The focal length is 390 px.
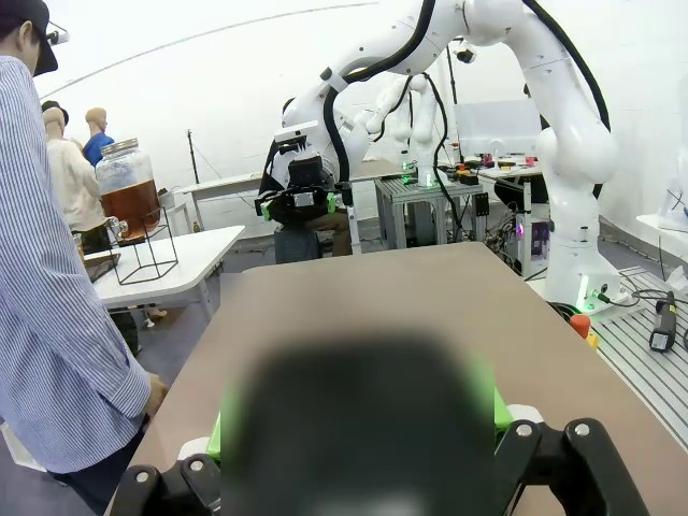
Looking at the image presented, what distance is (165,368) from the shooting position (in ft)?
6.966

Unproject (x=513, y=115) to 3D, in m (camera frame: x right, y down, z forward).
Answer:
(1.018, -1.042, 2.172)

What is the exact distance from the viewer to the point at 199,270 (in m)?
0.947

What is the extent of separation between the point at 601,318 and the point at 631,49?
111.82 inches

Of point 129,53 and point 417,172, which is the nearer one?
point 417,172

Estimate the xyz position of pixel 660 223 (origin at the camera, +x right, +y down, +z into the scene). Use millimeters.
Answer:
(923, -170, 897)

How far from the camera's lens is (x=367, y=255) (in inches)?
35.92

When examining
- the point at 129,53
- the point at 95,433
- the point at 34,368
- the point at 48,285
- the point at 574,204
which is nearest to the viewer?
the point at 48,285

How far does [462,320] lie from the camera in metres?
0.588

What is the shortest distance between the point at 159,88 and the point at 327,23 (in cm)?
191.8

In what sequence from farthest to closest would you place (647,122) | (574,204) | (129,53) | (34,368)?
(129,53)
(647,122)
(574,204)
(34,368)

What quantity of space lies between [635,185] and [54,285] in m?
3.661

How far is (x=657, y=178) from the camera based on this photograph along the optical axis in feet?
7.498

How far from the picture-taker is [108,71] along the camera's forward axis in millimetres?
3172

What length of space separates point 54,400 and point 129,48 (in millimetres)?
4231

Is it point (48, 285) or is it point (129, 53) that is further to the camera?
point (129, 53)

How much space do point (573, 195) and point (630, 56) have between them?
2.738 meters

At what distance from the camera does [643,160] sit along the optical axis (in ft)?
7.939

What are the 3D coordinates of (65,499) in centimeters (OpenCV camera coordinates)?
(-125.4, 95.7, 114.6)

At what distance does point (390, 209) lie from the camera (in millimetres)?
2619

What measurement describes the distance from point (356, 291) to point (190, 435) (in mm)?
416

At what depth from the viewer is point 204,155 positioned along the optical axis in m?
3.856

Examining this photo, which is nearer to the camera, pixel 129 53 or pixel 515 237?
pixel 515 237
